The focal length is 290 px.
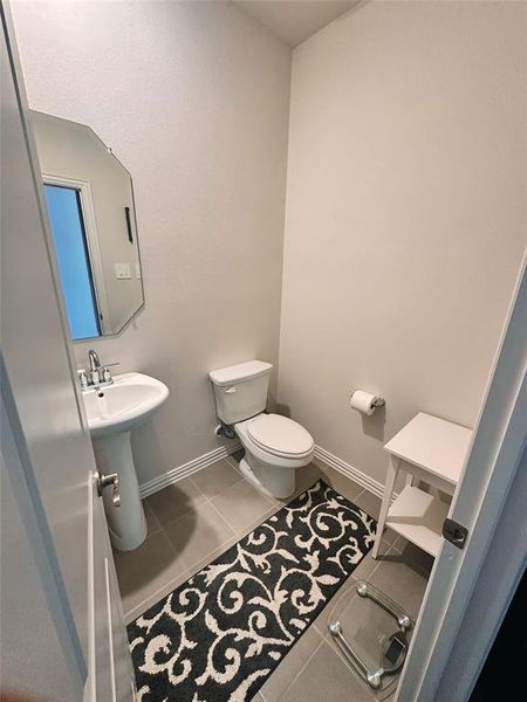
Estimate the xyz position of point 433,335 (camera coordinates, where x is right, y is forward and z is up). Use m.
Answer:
(0.84, 1.42, 0.08)

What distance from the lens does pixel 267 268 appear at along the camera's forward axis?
1.96 m

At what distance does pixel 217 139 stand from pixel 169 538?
2114mm

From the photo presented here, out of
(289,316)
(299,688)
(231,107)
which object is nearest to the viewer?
(299,688)

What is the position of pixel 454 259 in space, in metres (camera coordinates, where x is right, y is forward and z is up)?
(0.86, 1.30, 0.41)

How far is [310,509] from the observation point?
1693 millimetres

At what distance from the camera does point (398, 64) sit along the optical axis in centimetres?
131

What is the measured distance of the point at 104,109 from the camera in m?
1.20

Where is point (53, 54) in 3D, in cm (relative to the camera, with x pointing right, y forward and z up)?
(-76, 105, 108)

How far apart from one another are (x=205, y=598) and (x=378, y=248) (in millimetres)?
1850

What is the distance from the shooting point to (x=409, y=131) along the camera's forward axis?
4.38ft

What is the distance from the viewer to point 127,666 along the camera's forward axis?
82 cm

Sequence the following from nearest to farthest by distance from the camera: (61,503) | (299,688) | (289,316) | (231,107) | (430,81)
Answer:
1. (61,503)
2. (299,688)
3. (430,81)
4. (231,107)
5. (289,316)

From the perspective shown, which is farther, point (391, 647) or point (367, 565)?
point (367, 565)

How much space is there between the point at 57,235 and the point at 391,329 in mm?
1631

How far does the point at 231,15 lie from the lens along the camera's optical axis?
4.67ft

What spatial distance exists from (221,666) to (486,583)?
1024 mm

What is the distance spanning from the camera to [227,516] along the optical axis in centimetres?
164

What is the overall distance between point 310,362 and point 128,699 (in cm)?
166

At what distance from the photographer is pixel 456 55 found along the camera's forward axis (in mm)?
1166

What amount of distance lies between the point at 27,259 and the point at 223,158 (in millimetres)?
1537

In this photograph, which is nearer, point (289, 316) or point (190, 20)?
point (190, 20)

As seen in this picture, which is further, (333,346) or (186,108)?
(333,346)
